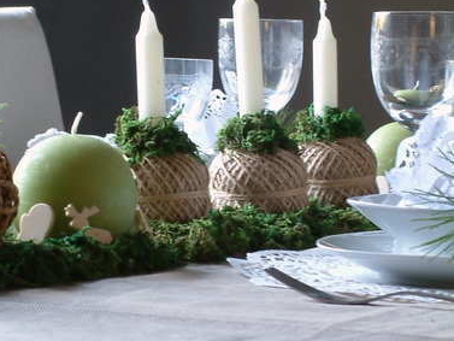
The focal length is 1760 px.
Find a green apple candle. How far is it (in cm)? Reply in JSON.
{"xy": [77, 182], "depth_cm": 134.5}
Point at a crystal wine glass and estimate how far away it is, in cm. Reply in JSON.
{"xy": [271, 57], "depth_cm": 161.5}
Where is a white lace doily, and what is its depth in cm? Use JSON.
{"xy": [320, 272], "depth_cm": 126.7}
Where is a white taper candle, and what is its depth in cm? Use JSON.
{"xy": [247, 48], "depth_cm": 149.6}
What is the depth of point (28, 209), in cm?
135.6
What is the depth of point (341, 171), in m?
1.590
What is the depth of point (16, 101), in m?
2.106
